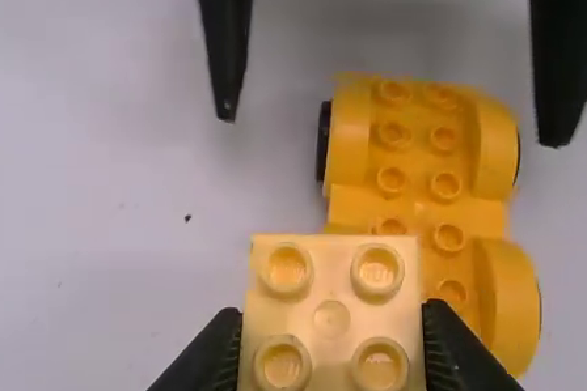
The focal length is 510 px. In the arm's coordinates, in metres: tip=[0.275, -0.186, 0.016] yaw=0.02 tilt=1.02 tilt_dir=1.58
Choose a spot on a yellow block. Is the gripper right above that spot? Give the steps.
Yellow block: at (332, 385)
Going straight down, the gripper lands at: (332, 334)
Gap right in the image ≈ 0.000 m
Gap up in the image ≈ -0.010 m
Image right, in the arm's axes = (cos(yaw), sin(yaw)) = (cos(0.02), sin(0.02)) = (1.000, 0.020)
Image up, in the arm's axes = (-sin(yaw), cos(yaw)) = (-0.020, 1.000)
Move = gap right * image right + gap up * image up = 0.000 * (1.000, 0.020) + (-0.010) * (-0.020, 1.000) = (0.000, -0.010) m
Goal = tip + move = (0.275, -0.186) + (0.000, -0.010) = (0.275, -0.196) m
Distance to move = sqrt(0.000^2 + (-0.010)^2) = 0.010 m
Lined up (within 0.02 m)? 0.010 < 0.02, so yes
